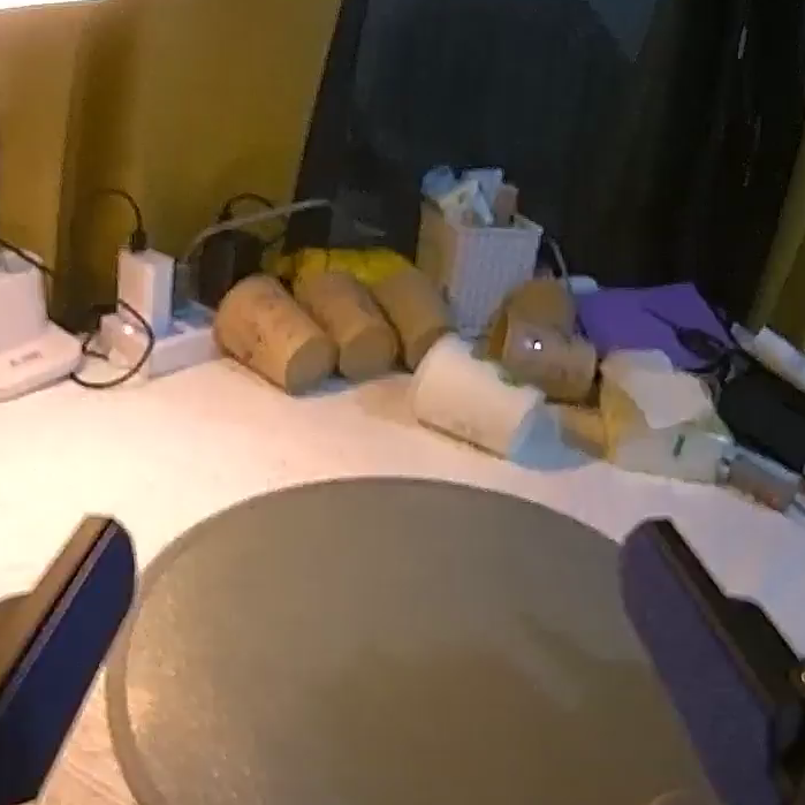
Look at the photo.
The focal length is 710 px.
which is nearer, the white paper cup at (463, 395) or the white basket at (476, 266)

Looks like the white paper cup.

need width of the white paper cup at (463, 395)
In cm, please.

Around 6.0 centimeters across.

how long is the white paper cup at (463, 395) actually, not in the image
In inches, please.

I'd guess 3.9 inches.

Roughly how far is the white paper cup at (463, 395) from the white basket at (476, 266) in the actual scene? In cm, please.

Around 20.3 centimeters, point to point.

